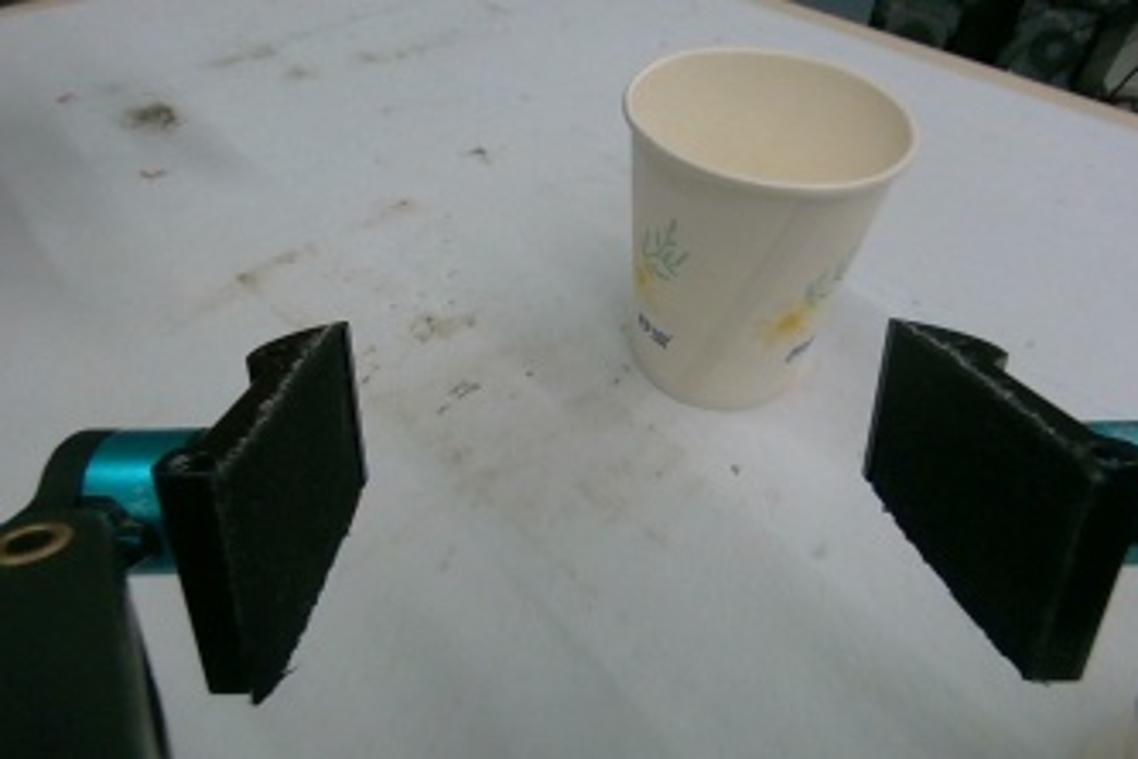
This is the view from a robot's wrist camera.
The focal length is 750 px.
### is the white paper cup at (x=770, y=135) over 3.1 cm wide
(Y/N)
Y.

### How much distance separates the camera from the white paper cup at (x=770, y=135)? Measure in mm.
212 mm, roughly.

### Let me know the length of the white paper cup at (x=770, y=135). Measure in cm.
9.5 cm, roughly.

